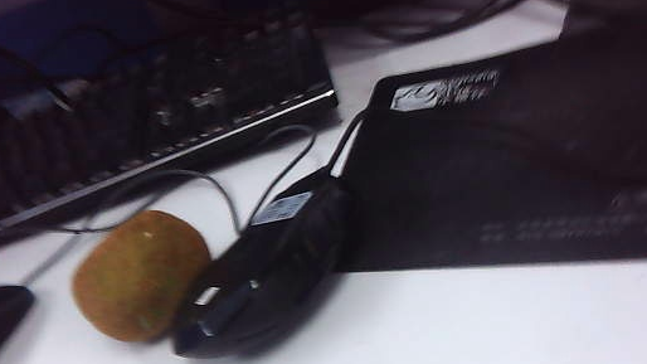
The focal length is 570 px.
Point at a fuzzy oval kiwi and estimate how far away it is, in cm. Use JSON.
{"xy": [139, 273], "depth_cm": 28.6}
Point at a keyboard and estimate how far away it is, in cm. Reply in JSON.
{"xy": [113, 113], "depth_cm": 45.1}
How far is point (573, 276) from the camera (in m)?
0.262
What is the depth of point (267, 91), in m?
0.410
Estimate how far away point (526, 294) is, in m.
0.263
